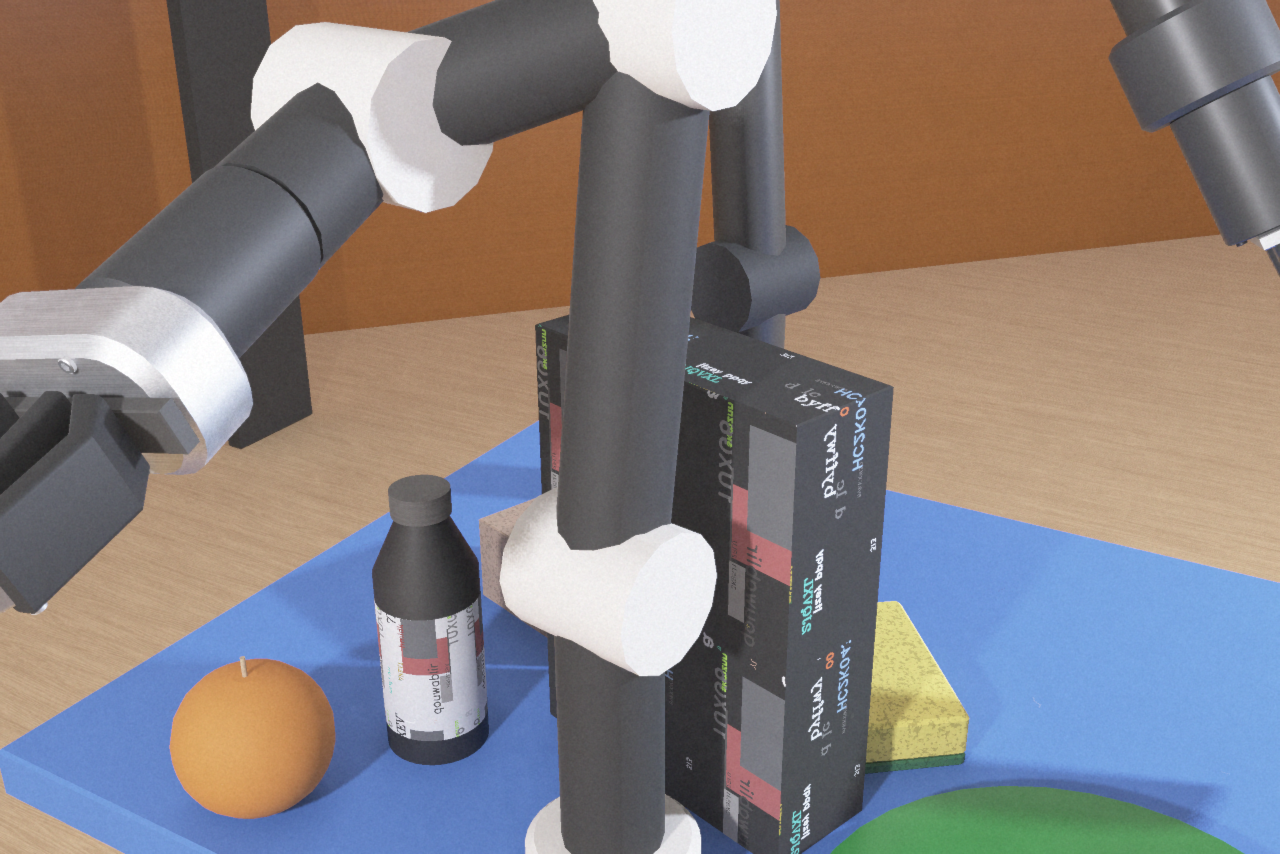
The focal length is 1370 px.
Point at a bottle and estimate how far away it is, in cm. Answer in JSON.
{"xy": [430, 628], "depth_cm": 66.1}
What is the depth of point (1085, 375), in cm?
330.3
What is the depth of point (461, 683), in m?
0.680
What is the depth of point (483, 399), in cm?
318.8
